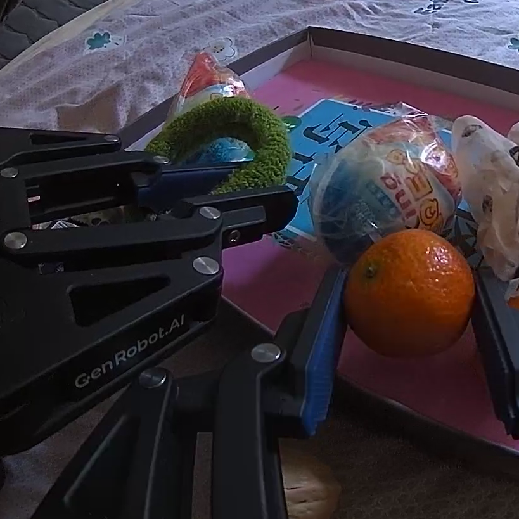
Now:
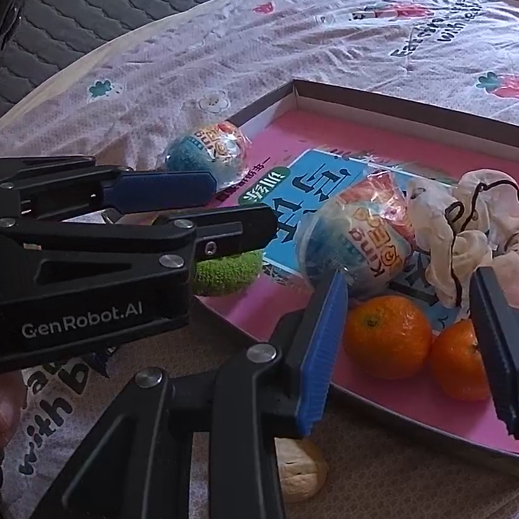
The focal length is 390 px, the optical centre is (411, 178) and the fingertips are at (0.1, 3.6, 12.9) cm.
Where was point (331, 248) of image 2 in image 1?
[355, 198]
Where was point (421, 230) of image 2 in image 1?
[475, 178]
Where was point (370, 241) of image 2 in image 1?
[407, 191]
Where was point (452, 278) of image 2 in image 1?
out of view
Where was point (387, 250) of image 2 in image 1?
[428, 205]
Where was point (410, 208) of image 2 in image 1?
[457, 154]
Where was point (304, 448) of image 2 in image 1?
[312, 468]
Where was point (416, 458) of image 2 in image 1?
[454, 478]
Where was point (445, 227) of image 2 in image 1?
[513, 170]
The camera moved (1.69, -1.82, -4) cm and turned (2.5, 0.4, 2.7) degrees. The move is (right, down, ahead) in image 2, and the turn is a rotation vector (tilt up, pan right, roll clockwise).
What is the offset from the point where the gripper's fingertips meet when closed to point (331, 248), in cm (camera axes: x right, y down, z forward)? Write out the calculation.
Match in image 1: (355, 198)
Lens distortion: small
Corrected for the turn = (355, 198) rotated by (-2.5, -0.4, -2.7) degrees = (353, 218)
Disparity in y = 218 - 248 = -30 px
Pixels from centre = 218 - 178 = 40 px
Depth = (focal length * move down - pixels from centre * move ahead) / disparity = (390 * (-1.82) - 40 * (-4)) / (-30) = (-709.8 - (-160)) / (-30) = -549.8 / (-30) = 18.3 cm
Right of the camera: about -3.9 cm
Down from the camera: about 3.4 cm
Offset = (right, down, depth) - fingertips = (-3.9, 3.4, 18.3) - (0.1, 3.6, 12.9) = (-4.0, -0.2, 5.4) cm
Between the fingers? no
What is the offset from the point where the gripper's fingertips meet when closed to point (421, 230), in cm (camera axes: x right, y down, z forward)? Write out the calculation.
Match in image 1: (475, 178)
Lens distortion: small
Corrected for the turn = (475, 178) rotated by (-2.5, -0.4, -2.7) degrees = (473, 192)
Disparity in x = 473 - 421 = 52 px
Pixels from centre = 473 - 411 = 62 px
Depth = (focal length * move right - pixels from centre * move ahead) / disparity = (390 * 1.69 - 62 * (-4)) / 52 = (659.1 - (-248)) / 52 = 907.1 / 52 = 17.4 cm
Right of the camera = (x - centre x) * depth / focal length = (421 - 411) * 17.4 / 390 = 0.4 cm
Down from the camera = (y - centre y) * depth / focal length = (230 - 178) * 17.4 / 390 = 2.3 cm
Offset = (right, down, depth) - fingertips = (0.4, 2.3, 17.4) - (0.1, 3.6, 12.9) = (0.3, -1.3, 4.5) cm
Between the fingers? no
